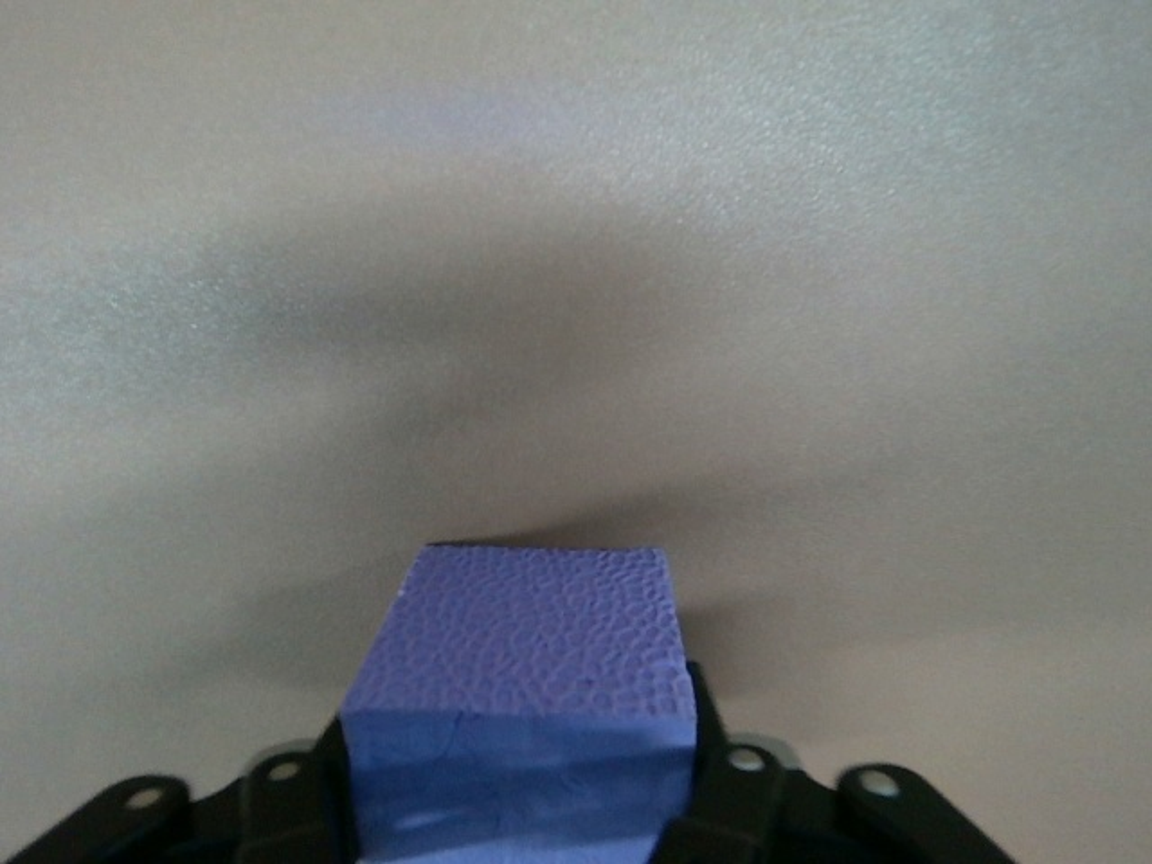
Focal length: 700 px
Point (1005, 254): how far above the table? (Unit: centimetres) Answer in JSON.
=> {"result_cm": 0.0}
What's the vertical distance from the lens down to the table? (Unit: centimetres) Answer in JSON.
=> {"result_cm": 14.5}
